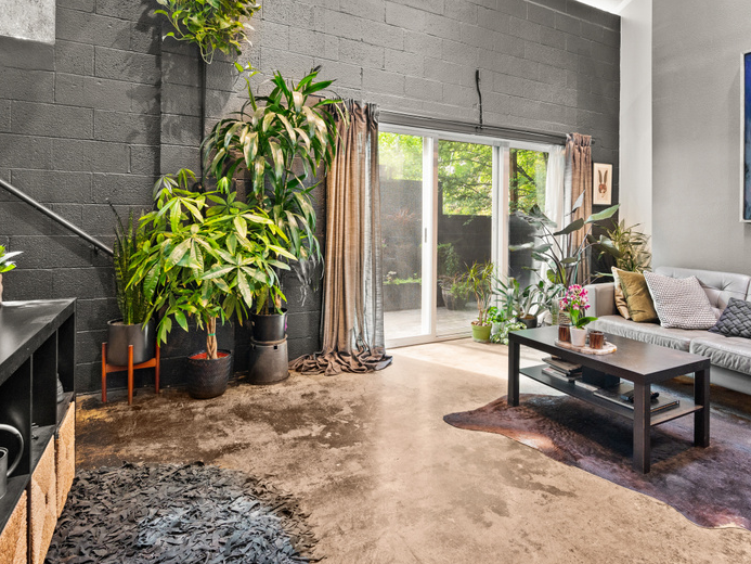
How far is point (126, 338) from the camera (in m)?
2.869
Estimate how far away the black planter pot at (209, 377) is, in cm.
295.5
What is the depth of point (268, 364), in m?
3.236
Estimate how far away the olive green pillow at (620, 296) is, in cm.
373.0
